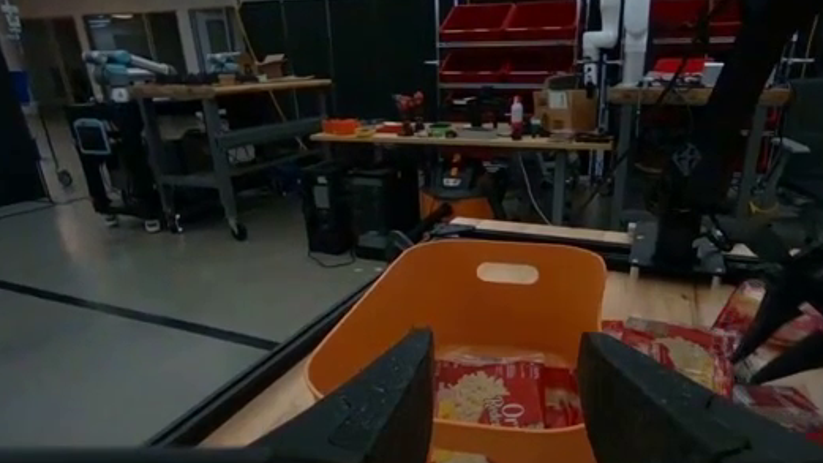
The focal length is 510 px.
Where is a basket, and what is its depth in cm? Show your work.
Pixel: (473, 24)
Edges: (443, 22), (504, 22)
Apparent span = 504 − 443 = 61 px
Real span ≈ 42.5 cm
Distance = focal length × real span / apparent span = 510 × 42.5 / 61 = 355.3 cm
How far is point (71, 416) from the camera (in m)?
1.677
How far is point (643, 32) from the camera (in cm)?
212.1
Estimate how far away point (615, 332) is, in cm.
53.6
